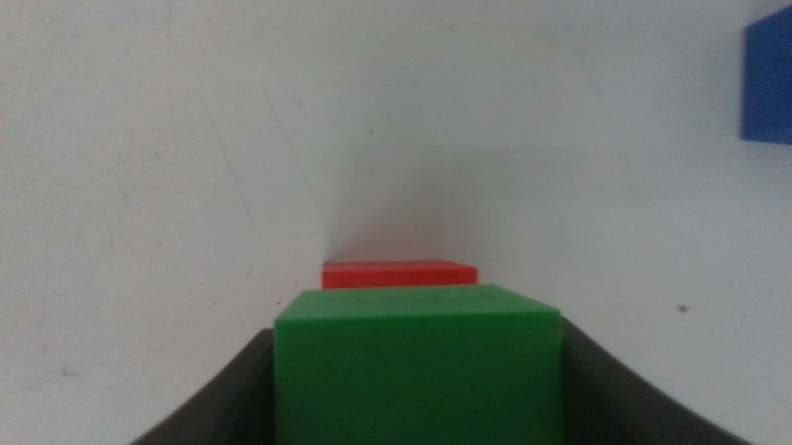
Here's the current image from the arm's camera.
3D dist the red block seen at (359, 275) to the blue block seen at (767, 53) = 18.9 centimeters
